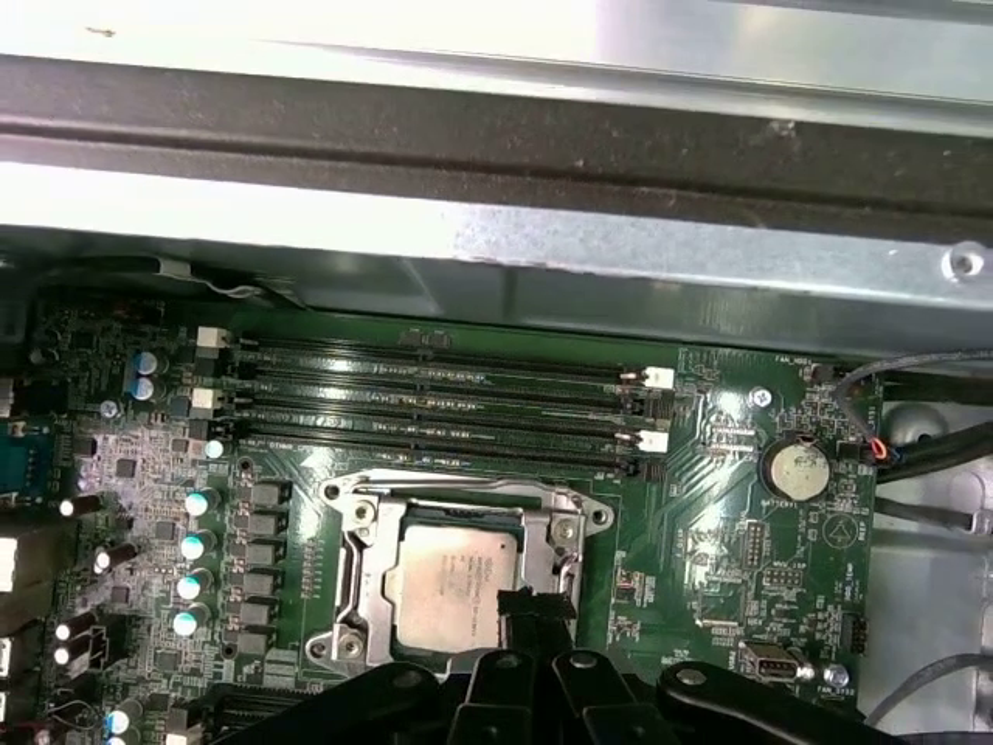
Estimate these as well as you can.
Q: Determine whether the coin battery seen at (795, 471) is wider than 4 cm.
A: No
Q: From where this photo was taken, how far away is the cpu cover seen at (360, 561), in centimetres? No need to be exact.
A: 21
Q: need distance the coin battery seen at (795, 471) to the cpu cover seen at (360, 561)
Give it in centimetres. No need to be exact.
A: 15
